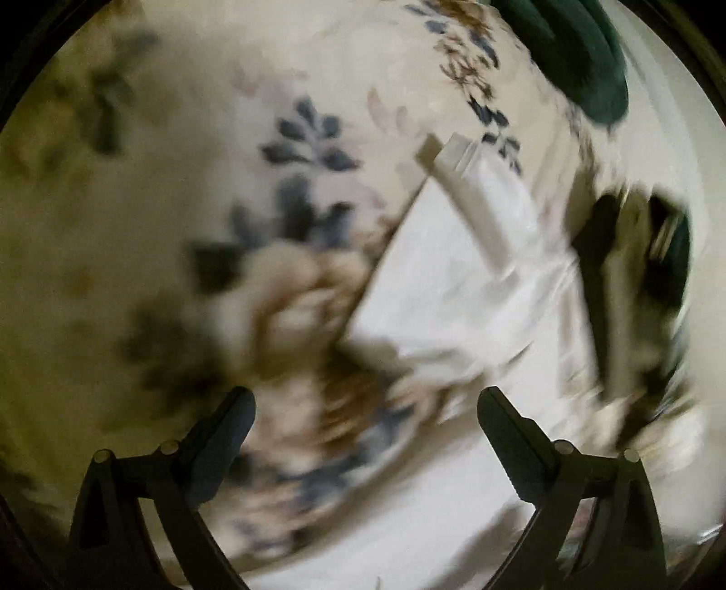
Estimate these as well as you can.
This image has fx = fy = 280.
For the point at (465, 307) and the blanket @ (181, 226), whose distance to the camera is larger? The point at (465, 307)
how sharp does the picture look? pretty soft and blurry
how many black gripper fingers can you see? there are two black gripper fingers.
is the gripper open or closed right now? it's open
